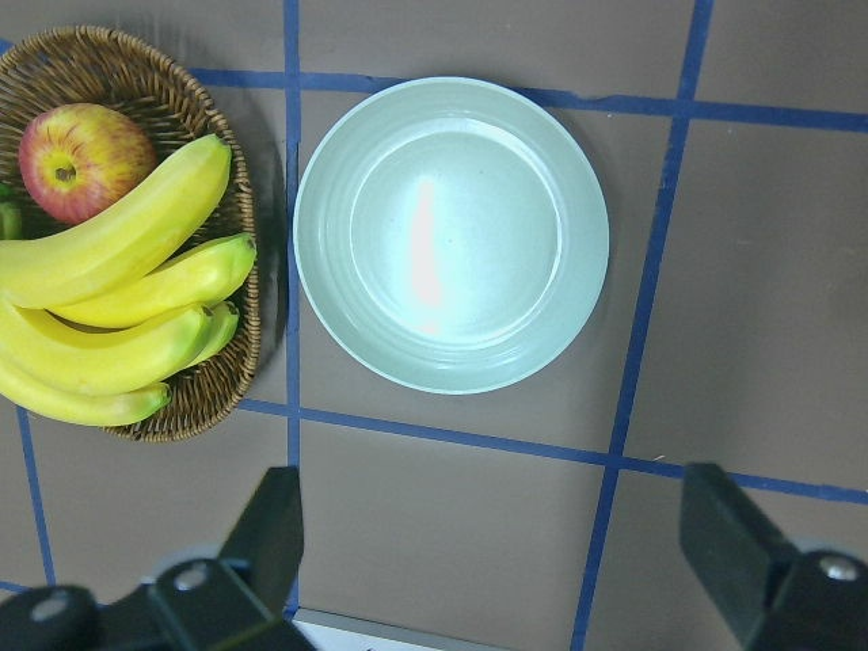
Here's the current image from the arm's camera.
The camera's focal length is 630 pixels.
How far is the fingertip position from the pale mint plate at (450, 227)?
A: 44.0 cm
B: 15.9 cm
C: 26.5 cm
C
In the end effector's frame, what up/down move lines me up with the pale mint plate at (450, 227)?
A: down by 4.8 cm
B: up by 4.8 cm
B
